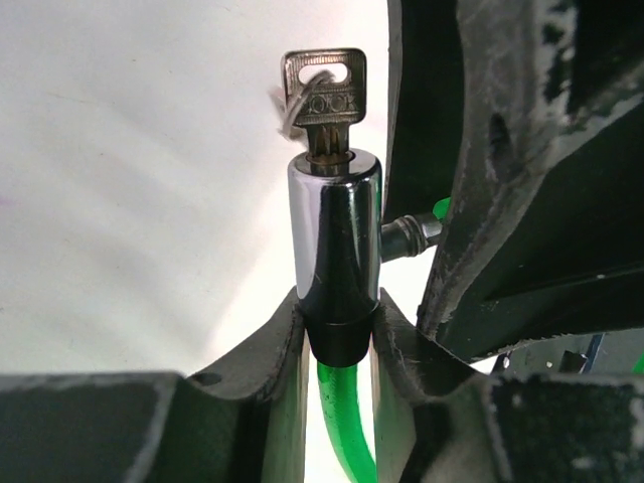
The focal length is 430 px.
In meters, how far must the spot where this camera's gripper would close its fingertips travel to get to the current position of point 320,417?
0.098

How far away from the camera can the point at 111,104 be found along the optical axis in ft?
0.656

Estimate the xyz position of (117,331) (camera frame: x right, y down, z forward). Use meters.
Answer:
(-0.089, 0.039, 0.193)

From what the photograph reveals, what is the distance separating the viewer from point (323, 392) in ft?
0.423

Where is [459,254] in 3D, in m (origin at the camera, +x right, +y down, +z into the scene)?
(0.024, 0.002, 0.075)

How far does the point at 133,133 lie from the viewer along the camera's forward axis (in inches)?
7.94

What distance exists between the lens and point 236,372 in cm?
7.7

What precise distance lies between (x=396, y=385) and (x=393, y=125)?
0.066 metres

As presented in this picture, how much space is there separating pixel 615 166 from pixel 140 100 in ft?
0.649

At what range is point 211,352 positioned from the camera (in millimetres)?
204

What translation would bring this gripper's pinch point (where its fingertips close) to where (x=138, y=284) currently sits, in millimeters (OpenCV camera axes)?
(-89, 1, 48)

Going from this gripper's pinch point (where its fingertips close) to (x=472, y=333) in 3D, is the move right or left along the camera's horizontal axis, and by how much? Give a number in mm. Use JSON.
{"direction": "right", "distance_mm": 28}

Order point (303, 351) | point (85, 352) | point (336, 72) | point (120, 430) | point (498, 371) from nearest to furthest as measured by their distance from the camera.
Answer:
point (120, 430) → point (336, 72) → point (303, 351) → point (85, 352) → point (498, 371)

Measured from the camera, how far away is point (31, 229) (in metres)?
0.187

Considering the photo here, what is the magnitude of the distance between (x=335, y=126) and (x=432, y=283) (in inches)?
1.52

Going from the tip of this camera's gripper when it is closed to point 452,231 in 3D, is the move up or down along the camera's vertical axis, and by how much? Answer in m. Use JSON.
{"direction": "up", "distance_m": 0.020}

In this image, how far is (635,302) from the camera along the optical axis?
0.278ft

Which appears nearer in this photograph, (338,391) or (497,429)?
(497,429)

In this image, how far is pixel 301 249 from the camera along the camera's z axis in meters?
0.104

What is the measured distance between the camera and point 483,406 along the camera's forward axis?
1.50 inches

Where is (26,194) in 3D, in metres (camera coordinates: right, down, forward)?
(-0.124, -0.020, 0.187)

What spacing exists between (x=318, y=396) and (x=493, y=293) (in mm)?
150

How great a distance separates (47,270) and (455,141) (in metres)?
0.172

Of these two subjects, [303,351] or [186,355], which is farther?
[186,355]

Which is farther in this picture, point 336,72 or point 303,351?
point 303,351

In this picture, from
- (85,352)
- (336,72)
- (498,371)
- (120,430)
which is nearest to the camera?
(120,430)
